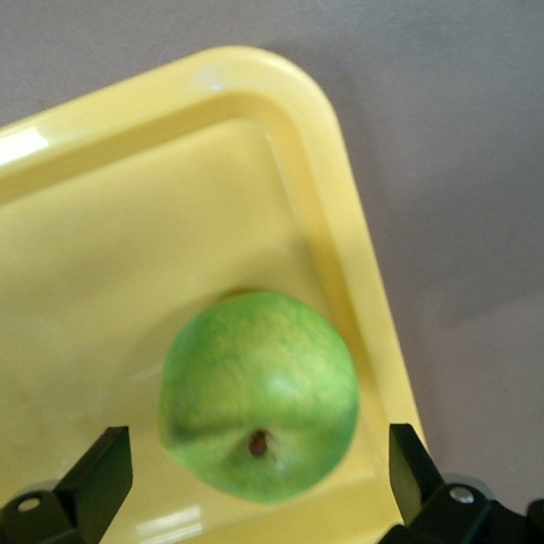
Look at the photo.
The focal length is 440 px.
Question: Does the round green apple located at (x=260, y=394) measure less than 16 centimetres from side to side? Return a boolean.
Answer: true

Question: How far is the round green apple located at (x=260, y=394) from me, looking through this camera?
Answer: 151 millimetres

